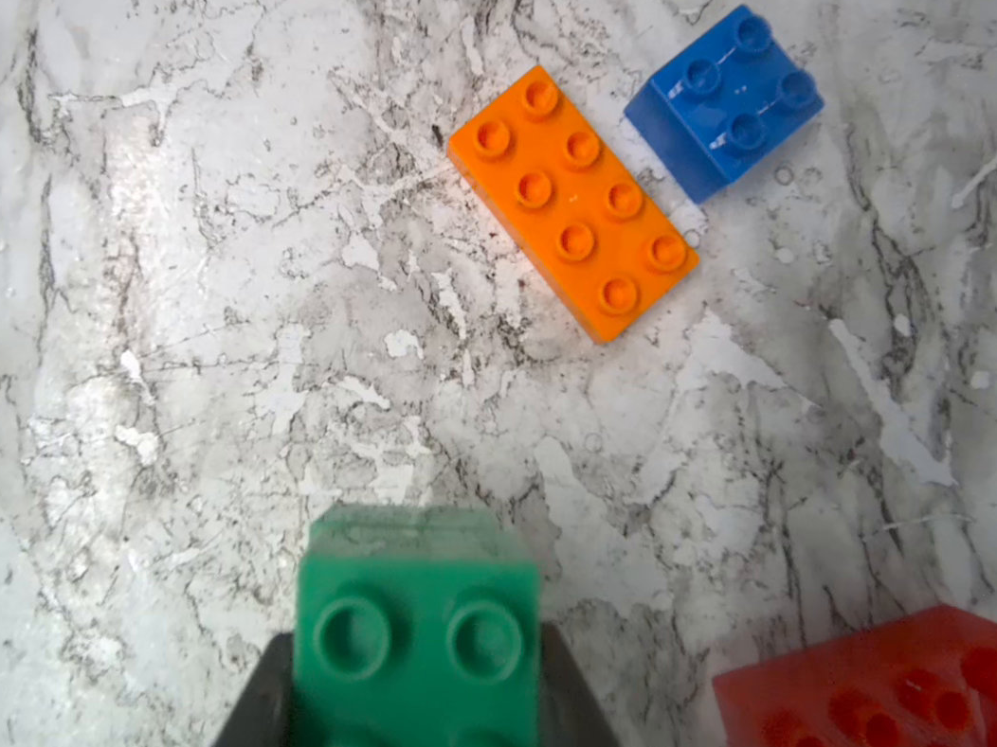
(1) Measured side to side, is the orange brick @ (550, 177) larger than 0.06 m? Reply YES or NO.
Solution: NO
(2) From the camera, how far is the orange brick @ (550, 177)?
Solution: 0.164 m
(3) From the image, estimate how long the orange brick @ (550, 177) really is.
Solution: 0.063 m
